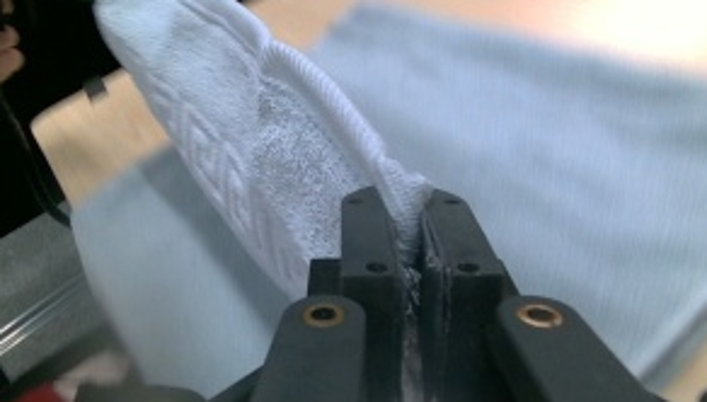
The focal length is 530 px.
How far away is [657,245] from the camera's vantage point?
0.243 metres

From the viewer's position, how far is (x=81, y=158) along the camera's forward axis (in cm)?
46.3

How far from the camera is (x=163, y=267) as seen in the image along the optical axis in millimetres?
330

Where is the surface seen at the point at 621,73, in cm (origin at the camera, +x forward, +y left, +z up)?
(33.7, -17.2, 8.2)

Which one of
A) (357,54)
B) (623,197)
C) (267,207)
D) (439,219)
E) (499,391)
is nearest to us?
(499,391)

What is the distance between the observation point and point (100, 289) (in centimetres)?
33.1

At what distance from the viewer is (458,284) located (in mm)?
79

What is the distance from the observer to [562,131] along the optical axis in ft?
1.030

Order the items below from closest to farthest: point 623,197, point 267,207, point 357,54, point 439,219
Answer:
point 439,219, point 267,207, point 623,197, point 357,54

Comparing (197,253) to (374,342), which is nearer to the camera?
(374,342)

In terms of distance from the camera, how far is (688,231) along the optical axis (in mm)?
244

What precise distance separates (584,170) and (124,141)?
1.227ft

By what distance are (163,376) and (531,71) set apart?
30.1 centimetres

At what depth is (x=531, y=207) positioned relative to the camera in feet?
0.919

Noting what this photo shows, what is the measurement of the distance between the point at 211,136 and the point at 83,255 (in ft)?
0.710

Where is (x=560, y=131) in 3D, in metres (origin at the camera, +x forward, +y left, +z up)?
(0.314, -0.124, 0.041)

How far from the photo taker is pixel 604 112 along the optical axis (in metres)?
0.316

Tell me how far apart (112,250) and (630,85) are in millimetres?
354

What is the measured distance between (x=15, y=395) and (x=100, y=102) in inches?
11.15

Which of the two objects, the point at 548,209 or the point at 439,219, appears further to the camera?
the point at 548,209

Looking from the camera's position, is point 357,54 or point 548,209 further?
point 357,54

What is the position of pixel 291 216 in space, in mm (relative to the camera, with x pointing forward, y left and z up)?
(168, 20, -5)

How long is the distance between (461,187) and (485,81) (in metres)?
0.108
